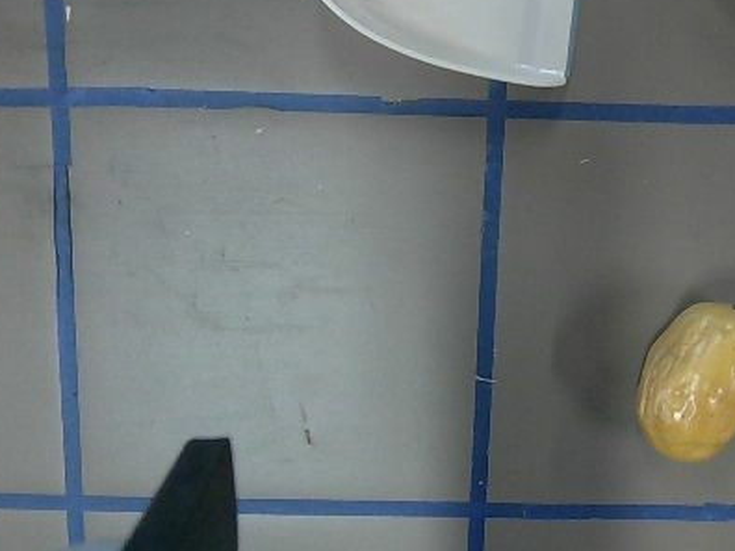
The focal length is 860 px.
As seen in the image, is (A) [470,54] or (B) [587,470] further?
(B) [587,470]

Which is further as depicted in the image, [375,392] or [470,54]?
[375,392]

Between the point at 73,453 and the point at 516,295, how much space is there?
0.266 meters

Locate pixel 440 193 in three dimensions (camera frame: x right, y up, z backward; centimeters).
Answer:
(4.1, 4.6, -47.7)

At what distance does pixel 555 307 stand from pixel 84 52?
11.58 inches

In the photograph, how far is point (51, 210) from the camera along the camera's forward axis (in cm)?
48.2

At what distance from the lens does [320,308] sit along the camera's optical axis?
48.6 centimetres

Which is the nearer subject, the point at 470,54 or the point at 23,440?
the point at 470,54

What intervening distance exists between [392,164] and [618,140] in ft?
0.418

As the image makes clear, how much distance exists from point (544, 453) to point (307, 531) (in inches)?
5.68

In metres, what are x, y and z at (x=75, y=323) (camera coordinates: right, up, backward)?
(-0.162, -0.027, -0.490)

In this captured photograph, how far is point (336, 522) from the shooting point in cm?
49.9

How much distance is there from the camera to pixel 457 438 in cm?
49.3

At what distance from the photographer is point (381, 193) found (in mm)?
478

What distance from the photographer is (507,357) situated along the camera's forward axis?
0.487 m

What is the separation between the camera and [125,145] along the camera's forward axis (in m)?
0.478

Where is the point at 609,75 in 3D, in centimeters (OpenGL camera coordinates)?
(13.5, 11.2, -46.8)

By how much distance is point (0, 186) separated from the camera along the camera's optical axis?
1.576 feet

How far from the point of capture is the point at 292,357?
490 mm

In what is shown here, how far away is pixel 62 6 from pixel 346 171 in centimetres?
17.5

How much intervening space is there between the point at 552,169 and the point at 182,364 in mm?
234
